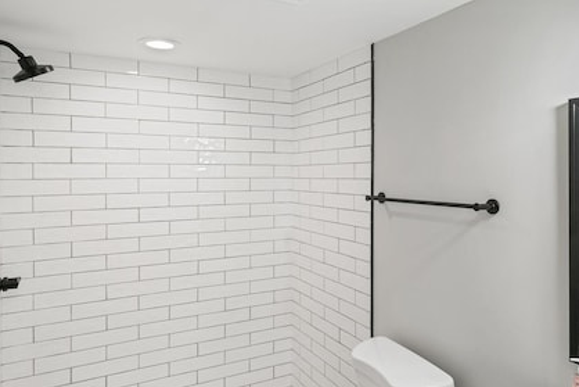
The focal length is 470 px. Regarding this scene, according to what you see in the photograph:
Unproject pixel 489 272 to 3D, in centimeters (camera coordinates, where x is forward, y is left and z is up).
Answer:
(162, -72, -28)

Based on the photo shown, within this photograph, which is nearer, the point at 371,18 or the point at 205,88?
the point at 371,18

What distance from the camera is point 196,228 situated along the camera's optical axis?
2866 mm

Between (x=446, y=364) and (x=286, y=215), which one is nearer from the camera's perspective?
(x=446, y=364)

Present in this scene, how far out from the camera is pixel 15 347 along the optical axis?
2.48m

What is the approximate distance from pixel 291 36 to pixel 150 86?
0.95 meters

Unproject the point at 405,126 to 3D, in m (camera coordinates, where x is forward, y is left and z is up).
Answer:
(2.08, -0.52, 0.29)

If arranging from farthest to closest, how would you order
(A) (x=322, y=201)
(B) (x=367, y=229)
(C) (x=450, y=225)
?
(A) (x=322, y=201) > (B) (x=367, y=229) > (C) (x=450, y=225)

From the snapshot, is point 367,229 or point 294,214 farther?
point 294,214

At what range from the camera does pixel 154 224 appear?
2.76m

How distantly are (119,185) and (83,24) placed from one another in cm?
86

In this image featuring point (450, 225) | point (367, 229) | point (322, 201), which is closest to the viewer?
point (450, 225)

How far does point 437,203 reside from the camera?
1.81 metres

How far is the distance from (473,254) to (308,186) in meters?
1.40

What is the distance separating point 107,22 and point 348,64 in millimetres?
1139

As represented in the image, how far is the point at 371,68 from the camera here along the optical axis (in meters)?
2.31

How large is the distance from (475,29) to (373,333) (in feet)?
4.76

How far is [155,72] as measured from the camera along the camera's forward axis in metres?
2.78

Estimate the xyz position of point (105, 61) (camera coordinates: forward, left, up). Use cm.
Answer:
(268, 97, 70)

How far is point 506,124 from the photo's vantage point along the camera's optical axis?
1.58m

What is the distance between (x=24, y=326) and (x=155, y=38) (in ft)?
5.24

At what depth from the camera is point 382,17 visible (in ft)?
6.38

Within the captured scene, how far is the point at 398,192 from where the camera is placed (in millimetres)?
2121
